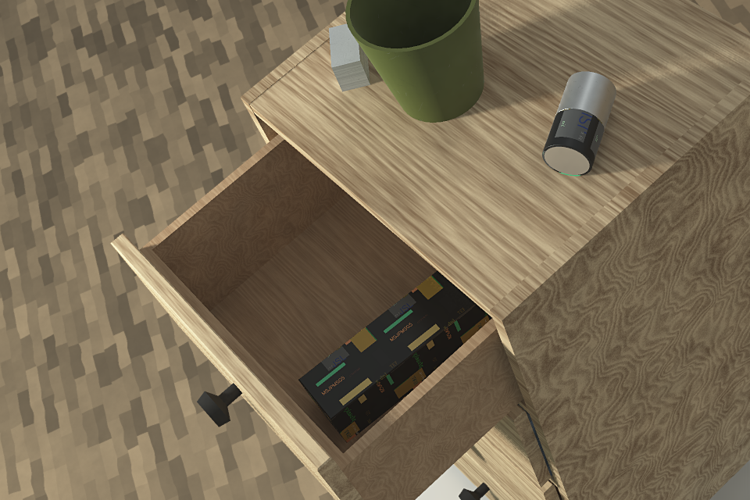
The overall length of the battery located at (579, 123) works out to seven centimetres.
Edge to edge, the battery located at (579, 123) spans three centimetres.
